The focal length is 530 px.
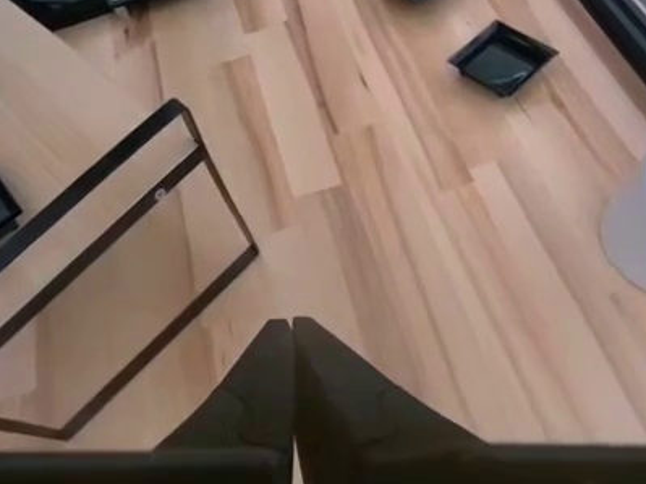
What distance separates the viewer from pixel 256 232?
1.391ft

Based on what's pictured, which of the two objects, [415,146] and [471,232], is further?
[415,146]

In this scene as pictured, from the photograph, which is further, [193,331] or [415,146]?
[415,146]

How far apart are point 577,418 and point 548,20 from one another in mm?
344

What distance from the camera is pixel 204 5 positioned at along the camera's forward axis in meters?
0.56

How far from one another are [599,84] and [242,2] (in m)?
0.34

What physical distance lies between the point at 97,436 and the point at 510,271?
0.32 meters

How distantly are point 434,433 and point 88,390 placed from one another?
1.220ft

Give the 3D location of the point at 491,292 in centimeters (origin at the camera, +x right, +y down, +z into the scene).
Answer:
(11.5, 3.5, 38.8)

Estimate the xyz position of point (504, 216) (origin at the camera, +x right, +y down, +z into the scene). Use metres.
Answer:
(0.132, -0.019, 0.415)

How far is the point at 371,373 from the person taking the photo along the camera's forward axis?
0.08m

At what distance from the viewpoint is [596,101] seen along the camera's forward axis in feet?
1.50

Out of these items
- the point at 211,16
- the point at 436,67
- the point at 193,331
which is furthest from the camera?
the point at 211,16

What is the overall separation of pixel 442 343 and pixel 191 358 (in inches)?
7.01

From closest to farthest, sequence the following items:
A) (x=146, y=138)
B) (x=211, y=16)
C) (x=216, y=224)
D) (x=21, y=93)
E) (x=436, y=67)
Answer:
(x=146, y=138)
(x=21, y=93)
(x=216, y=224)
(x=436, y=67)
(x=211, y=16)

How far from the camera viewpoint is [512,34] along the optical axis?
0.48m

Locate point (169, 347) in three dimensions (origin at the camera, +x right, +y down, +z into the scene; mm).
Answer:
(-116, 80, 383)

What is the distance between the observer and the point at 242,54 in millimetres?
516

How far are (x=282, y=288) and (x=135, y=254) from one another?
0.13 m

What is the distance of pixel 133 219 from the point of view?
27.4 cm

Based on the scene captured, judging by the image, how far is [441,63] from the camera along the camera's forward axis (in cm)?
48.7

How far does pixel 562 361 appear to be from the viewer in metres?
0.36

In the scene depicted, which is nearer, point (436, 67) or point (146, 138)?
point (146, 138)
